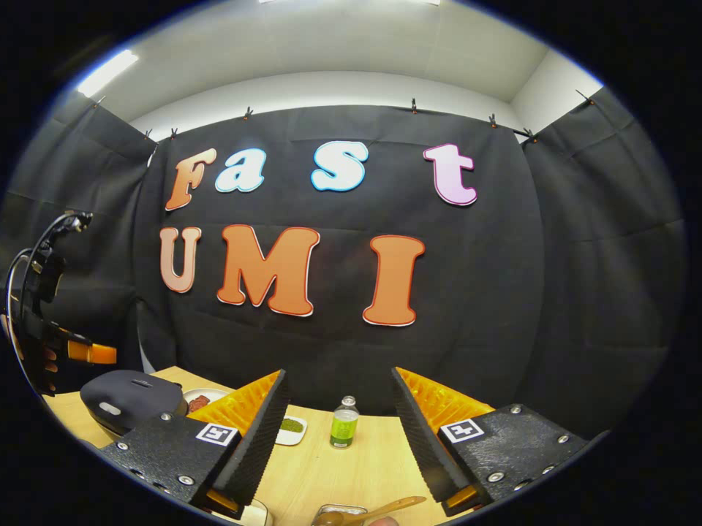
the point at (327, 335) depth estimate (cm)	69
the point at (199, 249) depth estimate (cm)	75
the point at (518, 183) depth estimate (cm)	72
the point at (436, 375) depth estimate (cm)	65
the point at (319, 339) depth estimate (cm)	69
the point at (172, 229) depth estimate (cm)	78
